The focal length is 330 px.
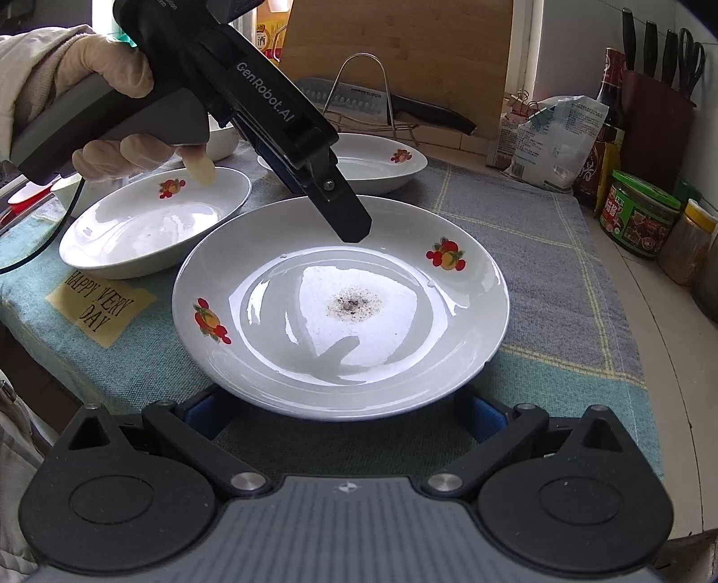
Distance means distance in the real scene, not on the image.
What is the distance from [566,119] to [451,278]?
34.6cm

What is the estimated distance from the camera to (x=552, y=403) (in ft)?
0.491

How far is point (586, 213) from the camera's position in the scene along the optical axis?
1.166 feet

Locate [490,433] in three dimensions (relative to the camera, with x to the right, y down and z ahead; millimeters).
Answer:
(47, 42, 98)

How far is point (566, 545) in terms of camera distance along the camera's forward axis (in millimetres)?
33

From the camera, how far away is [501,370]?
16.7 centimetres

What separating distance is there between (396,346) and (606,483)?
13.0cm

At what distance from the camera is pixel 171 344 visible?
0.564 ft

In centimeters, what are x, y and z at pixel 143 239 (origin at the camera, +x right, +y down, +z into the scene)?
(-17.9, -5.8, 24.9)

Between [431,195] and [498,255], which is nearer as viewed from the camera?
[498,255]

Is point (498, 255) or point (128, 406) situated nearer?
point (128, 406)

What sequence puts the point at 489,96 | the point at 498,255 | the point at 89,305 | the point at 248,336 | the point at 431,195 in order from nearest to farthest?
1. the point at 248,336
2. the point at 89,305
3. the point at 498,255
4. the point at 431,195
5. the point at 489,96

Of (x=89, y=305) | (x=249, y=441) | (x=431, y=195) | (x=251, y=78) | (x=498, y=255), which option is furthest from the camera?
(x=431, y=195)

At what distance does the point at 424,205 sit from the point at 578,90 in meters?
0.386

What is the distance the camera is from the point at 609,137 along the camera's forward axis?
0.980 ft

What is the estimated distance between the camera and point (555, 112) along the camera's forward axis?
326mm

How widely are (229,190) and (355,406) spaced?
23.7 cm

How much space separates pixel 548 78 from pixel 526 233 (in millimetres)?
340

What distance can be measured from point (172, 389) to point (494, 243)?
0.264 meters

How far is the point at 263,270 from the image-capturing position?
212 millimetres

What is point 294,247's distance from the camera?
0.229 metres

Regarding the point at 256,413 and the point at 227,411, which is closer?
the point at 227,411

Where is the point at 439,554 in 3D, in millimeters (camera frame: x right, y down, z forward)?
(13, 37, 38)
